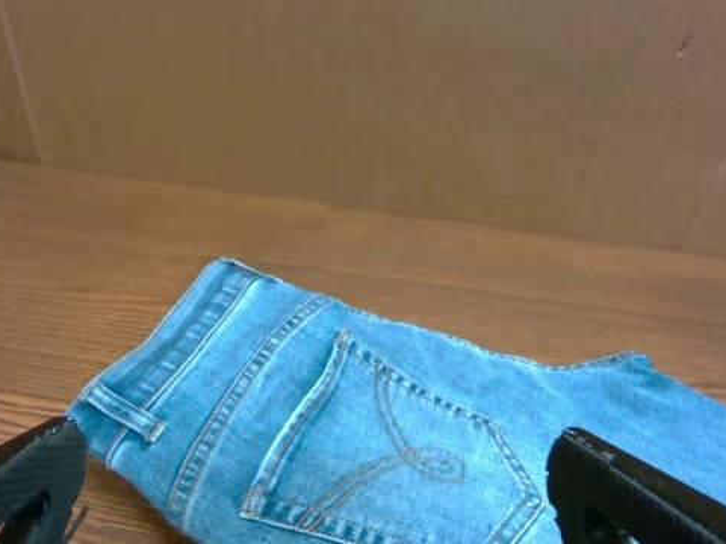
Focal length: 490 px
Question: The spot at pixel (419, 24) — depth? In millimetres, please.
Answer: Approximately 497 millimetres.

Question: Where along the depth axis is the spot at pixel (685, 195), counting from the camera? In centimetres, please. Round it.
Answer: Approximately 59 centimetres.

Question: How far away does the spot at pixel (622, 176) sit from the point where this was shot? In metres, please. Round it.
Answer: Approximately 0.58 metres.

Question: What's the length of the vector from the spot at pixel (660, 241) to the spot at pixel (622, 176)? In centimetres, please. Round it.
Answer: Approximately 10 centimetres.

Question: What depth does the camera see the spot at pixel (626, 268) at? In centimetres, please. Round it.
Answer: Approximately 57 centimetres.

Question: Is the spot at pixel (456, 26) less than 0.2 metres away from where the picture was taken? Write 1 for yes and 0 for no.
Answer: 0

